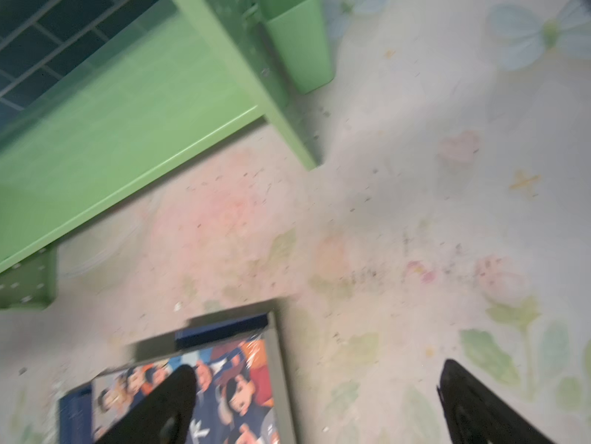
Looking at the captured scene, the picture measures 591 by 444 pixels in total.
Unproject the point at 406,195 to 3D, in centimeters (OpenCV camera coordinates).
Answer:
(12.2, -2.6, 26.4)

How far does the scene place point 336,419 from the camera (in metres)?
0.238

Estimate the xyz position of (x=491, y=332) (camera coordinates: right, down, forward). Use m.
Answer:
(0.175, 0.092, 0.206)

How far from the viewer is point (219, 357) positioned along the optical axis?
0.252 meters

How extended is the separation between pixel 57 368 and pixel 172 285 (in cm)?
24.6

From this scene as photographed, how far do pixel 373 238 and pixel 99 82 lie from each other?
35.0 centimetres

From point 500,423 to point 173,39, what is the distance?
352mm

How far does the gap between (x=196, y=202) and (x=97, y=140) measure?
13.0 cm

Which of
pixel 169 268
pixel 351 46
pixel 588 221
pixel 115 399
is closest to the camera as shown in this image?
pixel 588 221

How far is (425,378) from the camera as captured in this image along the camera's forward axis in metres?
0.218

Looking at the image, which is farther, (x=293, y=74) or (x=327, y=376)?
(x=293, y=74)

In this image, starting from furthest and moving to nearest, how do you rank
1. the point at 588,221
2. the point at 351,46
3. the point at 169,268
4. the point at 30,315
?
1. the point at 30,315
2. the point at 169,268
3. the point at 351,46
4. the point at 588,221

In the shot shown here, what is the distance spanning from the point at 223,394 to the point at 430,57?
0.413m

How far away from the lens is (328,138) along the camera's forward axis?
32.0 cm

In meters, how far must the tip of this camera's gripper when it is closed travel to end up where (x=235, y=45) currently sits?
0.178

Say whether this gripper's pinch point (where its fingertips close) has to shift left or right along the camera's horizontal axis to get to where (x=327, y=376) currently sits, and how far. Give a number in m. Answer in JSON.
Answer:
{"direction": "right", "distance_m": 0.028}

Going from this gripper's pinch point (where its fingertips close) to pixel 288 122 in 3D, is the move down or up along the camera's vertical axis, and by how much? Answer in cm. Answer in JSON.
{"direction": "up", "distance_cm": 13.9}

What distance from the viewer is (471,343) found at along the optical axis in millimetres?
210

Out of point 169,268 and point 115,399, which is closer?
point 115,399

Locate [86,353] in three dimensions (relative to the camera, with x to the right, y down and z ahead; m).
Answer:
(-0.314, 0.186, 0.396)

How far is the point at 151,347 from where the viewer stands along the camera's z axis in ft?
1.148

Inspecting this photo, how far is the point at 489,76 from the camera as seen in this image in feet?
0.858

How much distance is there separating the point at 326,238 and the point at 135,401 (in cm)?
27.4

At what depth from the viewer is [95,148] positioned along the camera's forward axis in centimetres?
27.8

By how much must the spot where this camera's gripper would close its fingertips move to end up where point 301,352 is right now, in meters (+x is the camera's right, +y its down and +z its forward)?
(0.002, 0.079, 0.176)

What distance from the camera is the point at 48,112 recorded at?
33.6cm
